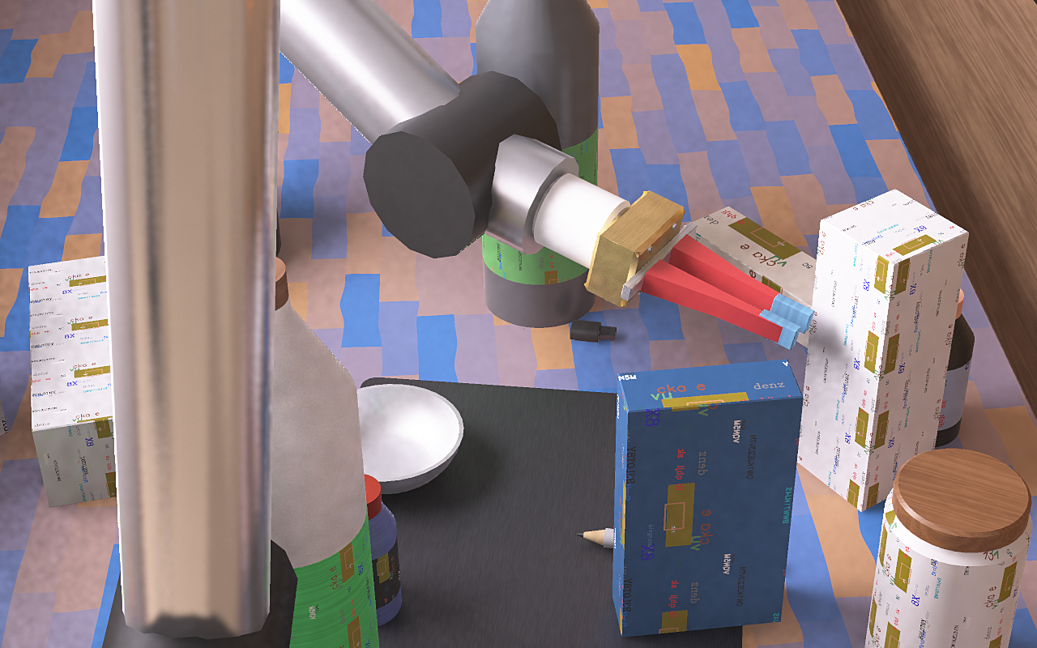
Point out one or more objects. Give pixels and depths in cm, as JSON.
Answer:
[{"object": "bowl", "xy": [407, 435], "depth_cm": 122.2}]

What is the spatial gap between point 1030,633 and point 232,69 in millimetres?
680

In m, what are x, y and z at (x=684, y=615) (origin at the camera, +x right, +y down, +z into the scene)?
(0.101, 0.177, 1.063)

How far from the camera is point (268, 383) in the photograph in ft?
2.326

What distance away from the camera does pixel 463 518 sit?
115.9 cm

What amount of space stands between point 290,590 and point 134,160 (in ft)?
0.910

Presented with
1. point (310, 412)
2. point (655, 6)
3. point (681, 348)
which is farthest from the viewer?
point (655, 6)

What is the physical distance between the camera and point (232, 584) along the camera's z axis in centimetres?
74.6

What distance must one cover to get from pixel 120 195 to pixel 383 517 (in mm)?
448

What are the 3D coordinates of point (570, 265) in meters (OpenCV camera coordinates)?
(0.039, -0.044, 1.311)

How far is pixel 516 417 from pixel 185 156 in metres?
0.651

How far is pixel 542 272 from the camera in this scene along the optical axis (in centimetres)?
130.7

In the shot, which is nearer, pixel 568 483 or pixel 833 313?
pixel 833 313

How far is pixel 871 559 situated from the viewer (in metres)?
1.124

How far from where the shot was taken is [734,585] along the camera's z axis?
105.3 centimetres

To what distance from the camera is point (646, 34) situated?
174.3cm

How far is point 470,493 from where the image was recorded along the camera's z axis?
118.0 centimetres

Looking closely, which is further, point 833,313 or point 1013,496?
point 833,313
